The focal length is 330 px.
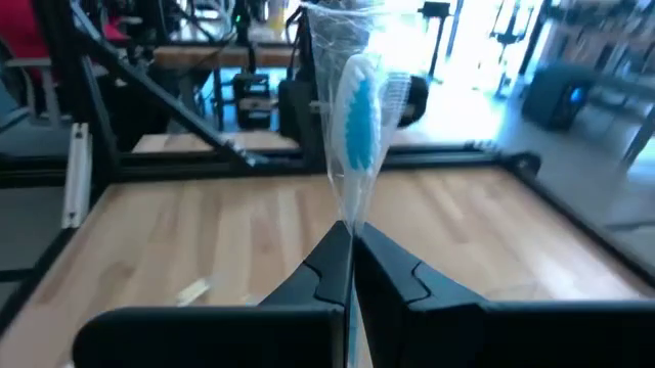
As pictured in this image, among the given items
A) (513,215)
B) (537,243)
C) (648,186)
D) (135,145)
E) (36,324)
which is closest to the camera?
(36,324)

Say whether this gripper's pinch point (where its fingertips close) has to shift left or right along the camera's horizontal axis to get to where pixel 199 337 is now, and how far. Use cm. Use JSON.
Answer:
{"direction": "left", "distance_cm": 2.3}

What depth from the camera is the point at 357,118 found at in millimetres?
104

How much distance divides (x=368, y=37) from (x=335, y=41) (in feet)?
0.038

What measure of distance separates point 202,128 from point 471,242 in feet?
1.454

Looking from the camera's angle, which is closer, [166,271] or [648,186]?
[166,271]

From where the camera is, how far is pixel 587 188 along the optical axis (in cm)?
222.6

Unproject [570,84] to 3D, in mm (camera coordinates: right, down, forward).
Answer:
(2148, -844, 2871)

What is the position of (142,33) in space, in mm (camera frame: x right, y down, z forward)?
(-833, -672, 1495)

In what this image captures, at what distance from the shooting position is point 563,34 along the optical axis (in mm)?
3277

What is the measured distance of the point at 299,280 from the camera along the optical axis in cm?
6.6

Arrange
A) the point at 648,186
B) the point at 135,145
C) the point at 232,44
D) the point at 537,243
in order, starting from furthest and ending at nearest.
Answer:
the point at 648,186, the point at 232,44, the point at 135,145, the point at 537,243

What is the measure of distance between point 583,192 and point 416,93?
8.109 feet

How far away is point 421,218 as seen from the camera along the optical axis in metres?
0.508

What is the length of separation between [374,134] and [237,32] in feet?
5.086

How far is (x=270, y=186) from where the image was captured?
55.7cm

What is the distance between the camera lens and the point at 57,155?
21.92 inches

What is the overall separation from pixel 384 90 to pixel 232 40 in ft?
5.145

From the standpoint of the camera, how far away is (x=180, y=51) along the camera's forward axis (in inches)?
54.41

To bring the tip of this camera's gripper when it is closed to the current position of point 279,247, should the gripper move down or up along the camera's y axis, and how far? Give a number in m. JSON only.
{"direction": "down", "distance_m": 0.070}

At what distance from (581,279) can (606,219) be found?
6.662 feet

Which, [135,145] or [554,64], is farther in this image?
[554,64]

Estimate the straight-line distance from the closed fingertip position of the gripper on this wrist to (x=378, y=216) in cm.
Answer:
40.4

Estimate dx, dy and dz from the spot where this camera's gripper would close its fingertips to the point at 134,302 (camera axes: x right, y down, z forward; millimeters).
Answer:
(-216, 113, 245)

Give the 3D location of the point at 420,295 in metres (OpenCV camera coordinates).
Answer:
(0.017, 0.021, 0.061)

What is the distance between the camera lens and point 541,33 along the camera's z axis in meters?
3.547

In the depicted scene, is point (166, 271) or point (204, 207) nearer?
point (166, 271)
